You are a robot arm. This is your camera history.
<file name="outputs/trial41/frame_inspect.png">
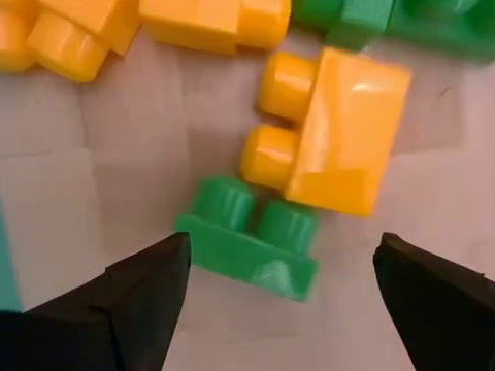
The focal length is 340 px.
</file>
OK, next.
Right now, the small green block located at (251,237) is forty millimetres from the gripper tips.
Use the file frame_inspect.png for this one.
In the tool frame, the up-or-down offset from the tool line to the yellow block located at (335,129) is twenty-nine millimetres up.
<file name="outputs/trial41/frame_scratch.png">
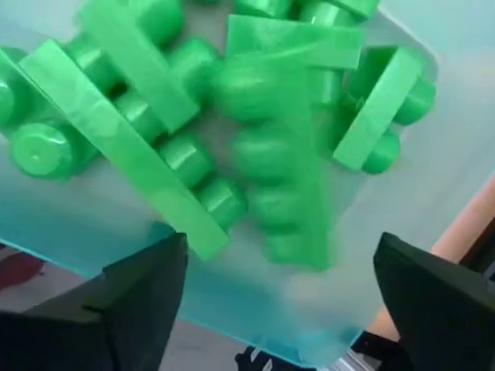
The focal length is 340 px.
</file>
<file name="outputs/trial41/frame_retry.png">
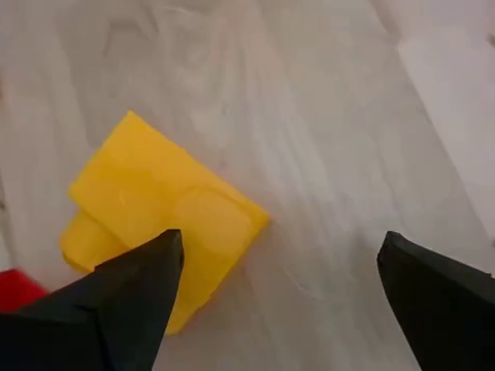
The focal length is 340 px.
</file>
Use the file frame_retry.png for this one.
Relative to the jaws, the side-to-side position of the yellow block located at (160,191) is forty millimetres left.
